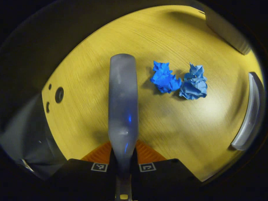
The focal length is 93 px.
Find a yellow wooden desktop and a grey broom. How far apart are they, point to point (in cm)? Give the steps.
Yellow wooden desktop: pixel (89, 78), depth ≈ 19.1 cm
Grey broom: pixel (122, 107), depth ≈ 9.7 cm
Offset in the image plane ≈ 9.5 cm
Depth offset = 19.1 − 9.7 = 9.4 cm
Total distance = √(offset in the image plane² + depth offset²) = √(9.5² + 9.4²) = 13.4 cm
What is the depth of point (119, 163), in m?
0.081
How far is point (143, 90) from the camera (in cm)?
14.3
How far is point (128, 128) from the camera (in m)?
0.092
